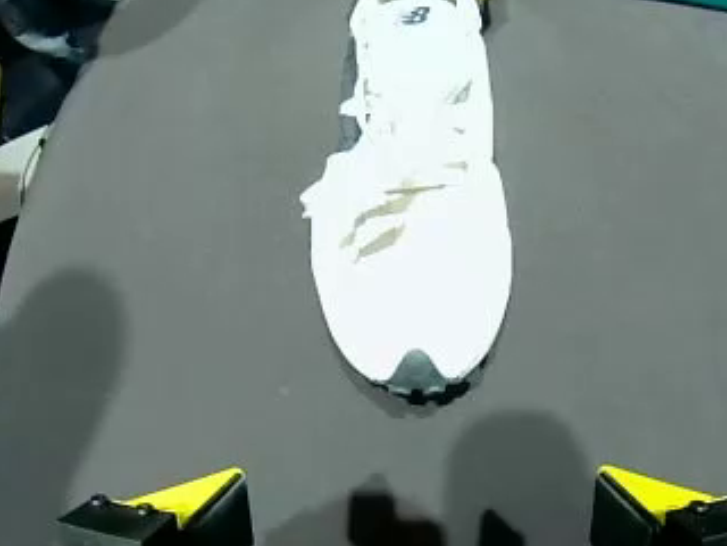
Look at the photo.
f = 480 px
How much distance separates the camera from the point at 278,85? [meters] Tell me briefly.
Roughly 0.368 meters.
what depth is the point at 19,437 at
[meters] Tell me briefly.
0.258 meters, roughly.
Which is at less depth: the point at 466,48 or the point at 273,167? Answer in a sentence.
It's the point at 466,48.
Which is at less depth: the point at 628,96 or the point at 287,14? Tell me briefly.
The point at 628,96, I think.
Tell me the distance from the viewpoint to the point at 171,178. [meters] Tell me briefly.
About 0.337 meters from the camera.
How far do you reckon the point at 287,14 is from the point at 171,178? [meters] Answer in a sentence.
It comes to 0.209 meters.
